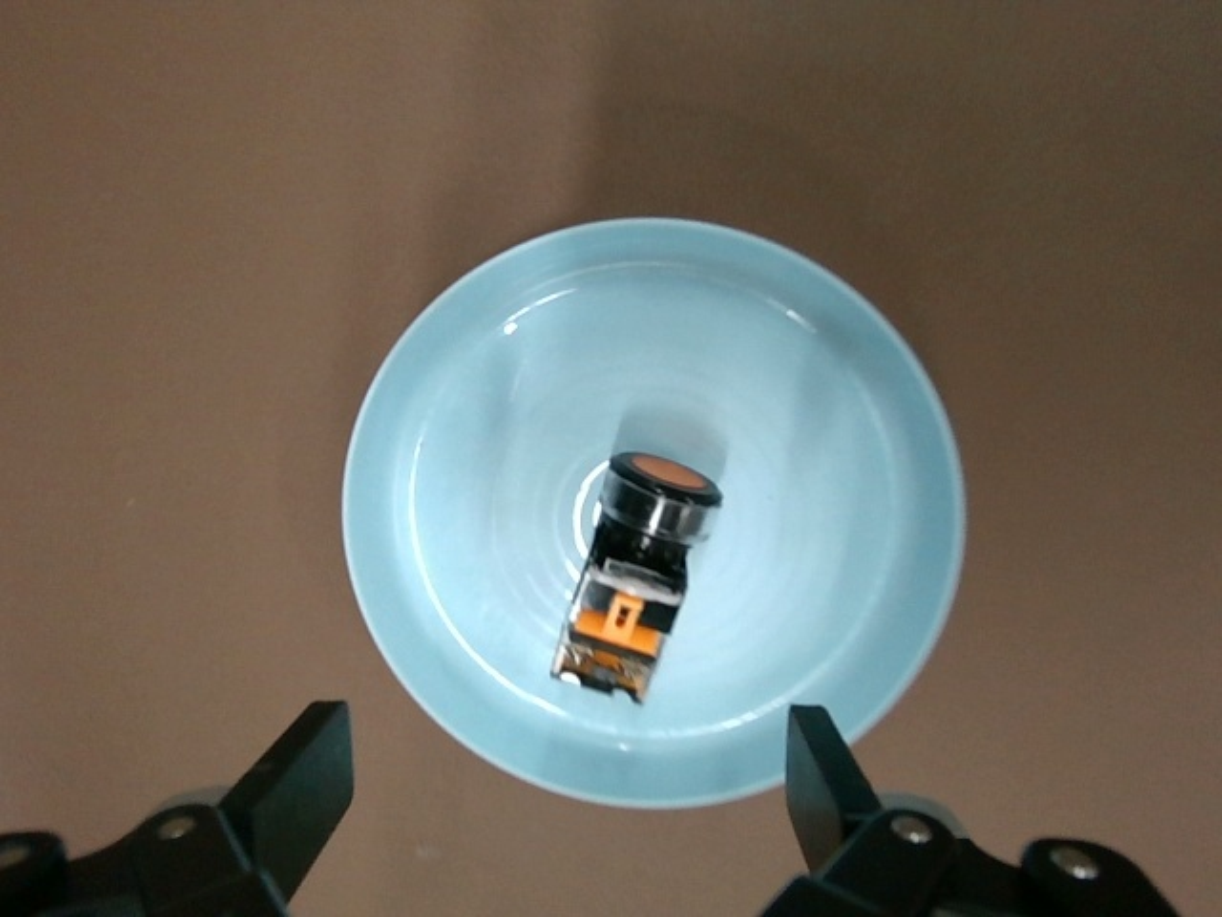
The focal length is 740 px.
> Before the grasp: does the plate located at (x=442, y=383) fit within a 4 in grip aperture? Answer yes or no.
No.
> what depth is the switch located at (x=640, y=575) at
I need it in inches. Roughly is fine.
Approximately 8 in.
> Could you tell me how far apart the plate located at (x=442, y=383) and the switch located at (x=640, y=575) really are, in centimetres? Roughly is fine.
Approximately 8 cm.
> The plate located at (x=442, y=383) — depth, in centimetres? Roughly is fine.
Approximately 23 cm.
